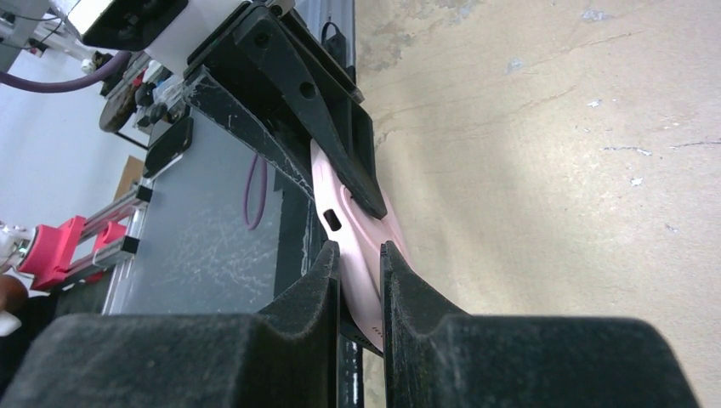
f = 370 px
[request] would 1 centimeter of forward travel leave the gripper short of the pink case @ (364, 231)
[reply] Yes.
